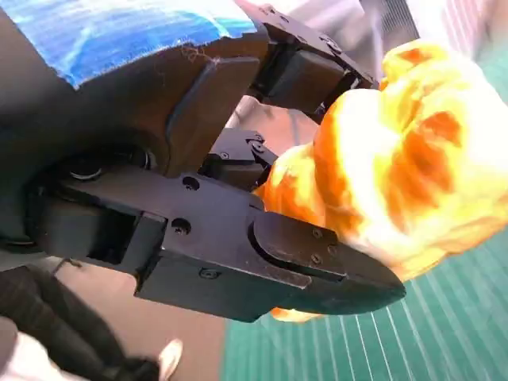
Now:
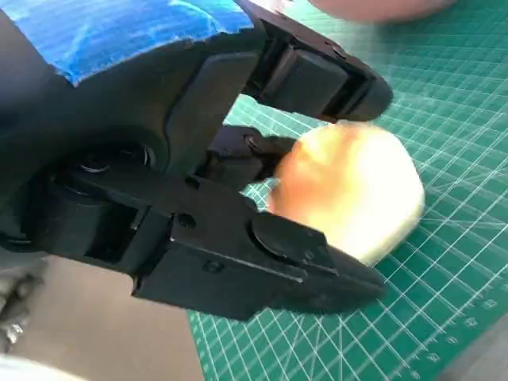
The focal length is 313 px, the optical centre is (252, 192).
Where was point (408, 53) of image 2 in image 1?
out of view
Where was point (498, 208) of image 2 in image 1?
out of view
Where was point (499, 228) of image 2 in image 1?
out of view
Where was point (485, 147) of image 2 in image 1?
out of view
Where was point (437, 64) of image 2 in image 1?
out of view
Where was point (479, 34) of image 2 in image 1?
out of view
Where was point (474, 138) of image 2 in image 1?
out of view
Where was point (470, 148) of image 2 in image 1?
out of view
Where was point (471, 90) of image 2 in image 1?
out of view
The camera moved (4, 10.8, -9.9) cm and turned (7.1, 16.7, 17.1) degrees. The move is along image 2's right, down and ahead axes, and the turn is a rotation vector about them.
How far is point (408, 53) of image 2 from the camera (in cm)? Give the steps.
Match in image 1: out of view, so can't triangulate
Estimated depth ≈ 21.8 cm
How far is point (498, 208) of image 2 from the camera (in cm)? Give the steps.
Match in image 1: out of view, so can't triangulate
Estimated depth ≈ 12.7 cm
